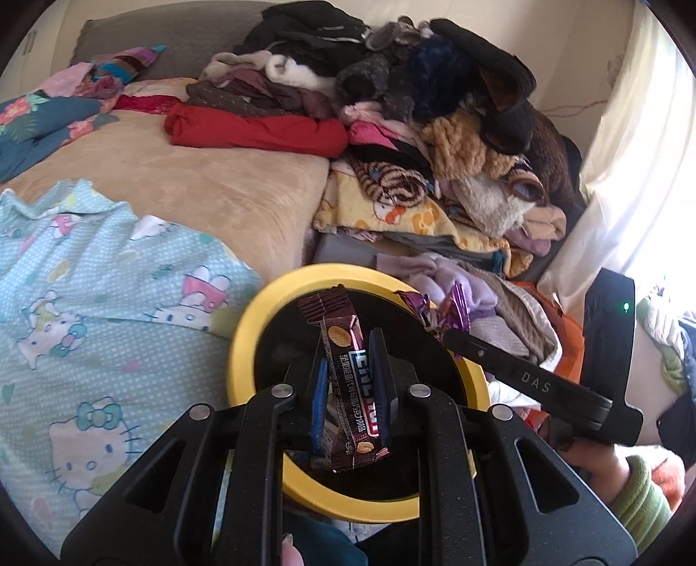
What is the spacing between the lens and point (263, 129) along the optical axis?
1.992ft

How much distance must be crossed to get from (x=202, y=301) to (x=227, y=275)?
42 mm

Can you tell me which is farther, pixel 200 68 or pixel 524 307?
pixel 200 68

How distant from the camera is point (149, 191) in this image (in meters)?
0.35

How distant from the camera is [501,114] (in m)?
0.48

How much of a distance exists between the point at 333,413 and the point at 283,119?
748 millimetres

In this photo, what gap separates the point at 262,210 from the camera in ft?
1.36

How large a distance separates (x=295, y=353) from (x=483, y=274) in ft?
2.33

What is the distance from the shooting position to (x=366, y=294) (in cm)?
32.8

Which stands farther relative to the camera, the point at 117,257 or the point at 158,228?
the point at 158,228

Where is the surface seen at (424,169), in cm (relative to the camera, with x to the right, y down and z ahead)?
(22.9, -31.8, 72.5)

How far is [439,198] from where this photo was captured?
80.2cm

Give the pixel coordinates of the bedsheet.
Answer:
(109, 305)

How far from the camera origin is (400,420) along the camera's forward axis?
6.9 cm

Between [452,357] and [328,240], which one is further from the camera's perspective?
[328,240]

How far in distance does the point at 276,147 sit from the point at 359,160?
256mm

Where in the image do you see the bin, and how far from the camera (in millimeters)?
[244,348], 189 millimeters

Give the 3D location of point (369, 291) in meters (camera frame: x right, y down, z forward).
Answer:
(0.028, 0.017, 0.328)

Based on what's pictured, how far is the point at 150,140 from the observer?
509 mm
